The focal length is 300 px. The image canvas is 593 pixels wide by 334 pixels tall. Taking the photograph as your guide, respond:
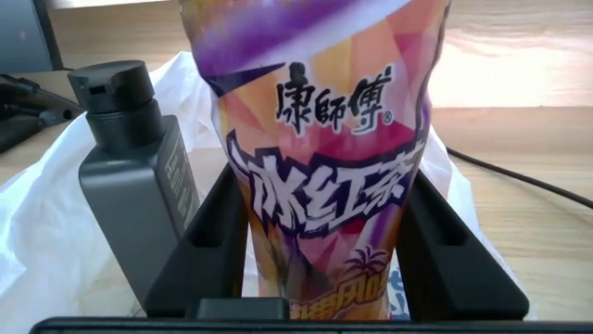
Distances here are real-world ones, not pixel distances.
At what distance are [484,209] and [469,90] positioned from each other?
0.22m

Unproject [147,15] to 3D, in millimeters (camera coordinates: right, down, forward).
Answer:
(-210, -212, 427)

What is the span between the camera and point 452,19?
15.19 inches

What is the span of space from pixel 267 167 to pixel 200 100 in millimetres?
191

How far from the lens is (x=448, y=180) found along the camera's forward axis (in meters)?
0.22

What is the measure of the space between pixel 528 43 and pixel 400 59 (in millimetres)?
440

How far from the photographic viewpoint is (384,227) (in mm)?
88

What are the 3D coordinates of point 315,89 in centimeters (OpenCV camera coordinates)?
(0.4, -1.6, 6.5)

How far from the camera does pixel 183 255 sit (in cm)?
7.9

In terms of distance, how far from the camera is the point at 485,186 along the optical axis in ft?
0.98

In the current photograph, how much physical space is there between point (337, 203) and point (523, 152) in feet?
1.21

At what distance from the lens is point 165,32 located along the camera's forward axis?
1.426ft

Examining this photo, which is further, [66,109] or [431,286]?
[66,109]

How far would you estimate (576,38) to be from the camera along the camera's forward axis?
37.5cm

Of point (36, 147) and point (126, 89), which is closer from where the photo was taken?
point (126, 89)

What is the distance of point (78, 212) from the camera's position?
15.7cm

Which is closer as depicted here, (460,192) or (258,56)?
(258,56)

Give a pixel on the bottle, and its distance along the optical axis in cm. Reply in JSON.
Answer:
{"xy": [323, 167], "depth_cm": 7.3}
